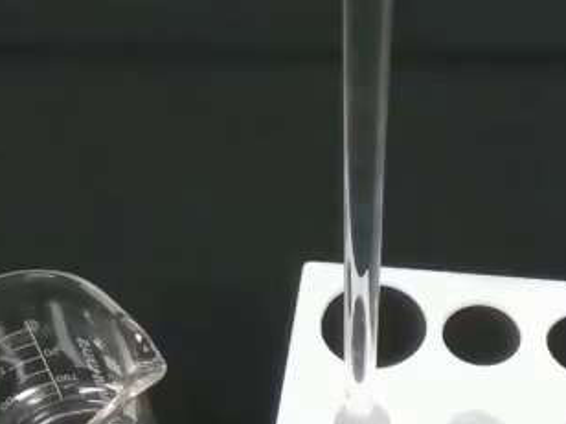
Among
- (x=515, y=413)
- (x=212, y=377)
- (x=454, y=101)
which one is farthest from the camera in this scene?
(x=454, y=101)

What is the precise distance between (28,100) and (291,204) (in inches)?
5.63

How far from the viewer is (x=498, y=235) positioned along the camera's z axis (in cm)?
45.6

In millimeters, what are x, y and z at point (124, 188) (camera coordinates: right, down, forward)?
(-69, -10, 486)

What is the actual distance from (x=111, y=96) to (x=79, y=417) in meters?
0.183

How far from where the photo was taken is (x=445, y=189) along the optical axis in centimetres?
47.3

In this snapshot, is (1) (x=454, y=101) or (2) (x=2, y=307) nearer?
(2) (x=2, y=307)

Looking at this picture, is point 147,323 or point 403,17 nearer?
point 147,323

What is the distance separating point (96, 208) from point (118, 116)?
0.180ft

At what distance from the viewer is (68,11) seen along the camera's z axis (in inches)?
22.18

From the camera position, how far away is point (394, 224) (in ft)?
1.520

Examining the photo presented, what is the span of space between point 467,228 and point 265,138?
0.099m

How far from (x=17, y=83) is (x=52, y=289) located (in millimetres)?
218

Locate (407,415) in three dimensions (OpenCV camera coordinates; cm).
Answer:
(3.4, 5.6, 30.8)

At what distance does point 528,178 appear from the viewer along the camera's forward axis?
473mm

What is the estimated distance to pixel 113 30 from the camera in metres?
0.553

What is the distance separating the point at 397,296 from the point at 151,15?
269 millimetres

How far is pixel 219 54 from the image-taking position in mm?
535

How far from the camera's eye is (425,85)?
512 millimetres

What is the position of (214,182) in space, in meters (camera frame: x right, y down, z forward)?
(-0.030, -0.013, 0.484)

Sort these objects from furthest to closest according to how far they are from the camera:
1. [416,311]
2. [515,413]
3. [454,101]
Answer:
1. [454,101]
2. [416,311]
3. [515,413]

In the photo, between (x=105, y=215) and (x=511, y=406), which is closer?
(x=511, y=406)

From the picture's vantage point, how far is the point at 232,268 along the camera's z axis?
1.489ft
